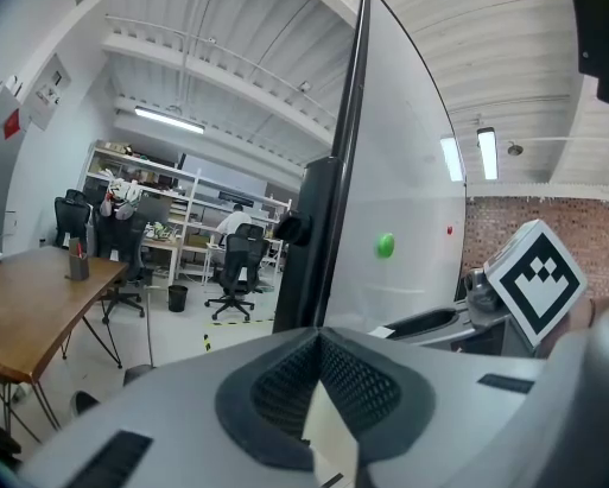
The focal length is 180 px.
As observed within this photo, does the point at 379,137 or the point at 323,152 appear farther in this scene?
the point at 323,152

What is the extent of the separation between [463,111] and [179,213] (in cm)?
502.2

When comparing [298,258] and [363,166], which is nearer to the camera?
[298,258]

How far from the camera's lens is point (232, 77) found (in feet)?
6.015

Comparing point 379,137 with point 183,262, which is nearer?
point 379,137

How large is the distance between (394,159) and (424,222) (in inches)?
7.25

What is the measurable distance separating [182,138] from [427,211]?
16.250 feet

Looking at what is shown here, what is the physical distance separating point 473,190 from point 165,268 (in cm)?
628.9

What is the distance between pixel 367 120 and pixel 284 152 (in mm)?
4677

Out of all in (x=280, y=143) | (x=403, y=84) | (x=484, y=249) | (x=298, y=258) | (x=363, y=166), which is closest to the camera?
(x=298, y=258)

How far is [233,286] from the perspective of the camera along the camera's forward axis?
226.6 cm

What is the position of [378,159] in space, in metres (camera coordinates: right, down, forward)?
(0.095, -0.110, 0.208)

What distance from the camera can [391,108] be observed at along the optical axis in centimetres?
22.5

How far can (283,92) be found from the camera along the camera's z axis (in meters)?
2.131

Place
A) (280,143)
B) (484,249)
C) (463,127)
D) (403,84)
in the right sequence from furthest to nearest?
(280,143)
(484,249)
(463,127)
(403,84)

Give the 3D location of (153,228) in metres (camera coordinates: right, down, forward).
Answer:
(-2.453, -0.226, 2.465)

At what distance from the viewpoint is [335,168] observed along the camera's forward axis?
15.8cm

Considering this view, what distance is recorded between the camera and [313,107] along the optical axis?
2.379m

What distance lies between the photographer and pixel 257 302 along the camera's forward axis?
10.043 ft

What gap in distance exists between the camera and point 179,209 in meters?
3.178

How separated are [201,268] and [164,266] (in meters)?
1.046

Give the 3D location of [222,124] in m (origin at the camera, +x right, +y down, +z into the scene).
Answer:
(-1.801, -2.547, 3.245)

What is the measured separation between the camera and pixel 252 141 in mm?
3927
